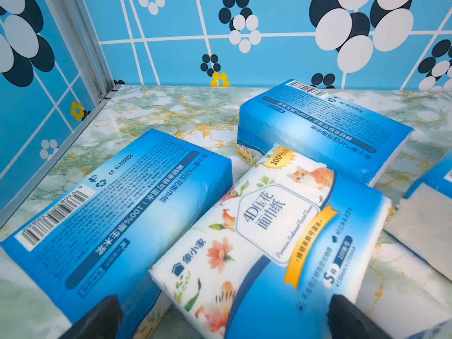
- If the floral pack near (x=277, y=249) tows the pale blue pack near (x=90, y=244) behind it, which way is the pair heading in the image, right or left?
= right
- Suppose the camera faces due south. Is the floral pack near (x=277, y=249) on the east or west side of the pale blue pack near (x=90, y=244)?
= west
